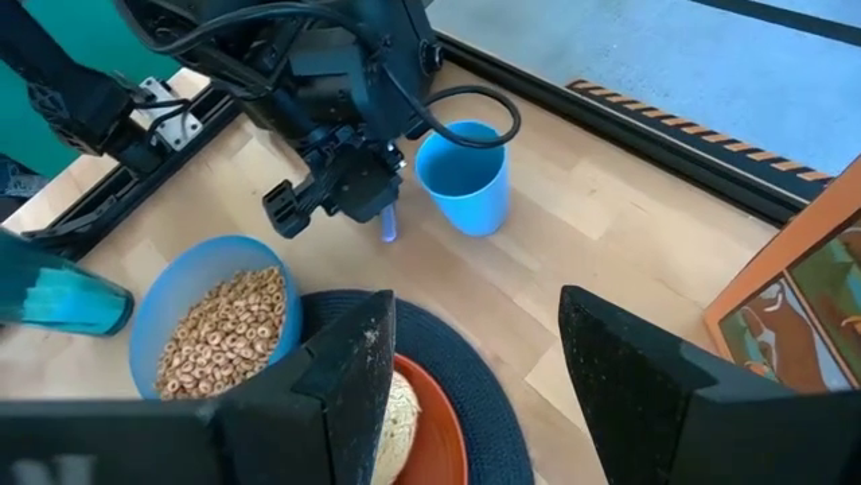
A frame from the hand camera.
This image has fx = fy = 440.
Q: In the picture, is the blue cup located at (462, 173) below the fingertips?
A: no
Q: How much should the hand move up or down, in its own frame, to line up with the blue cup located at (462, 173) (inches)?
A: 1.2 down
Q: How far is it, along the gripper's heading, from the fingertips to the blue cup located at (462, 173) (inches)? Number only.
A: 12.8
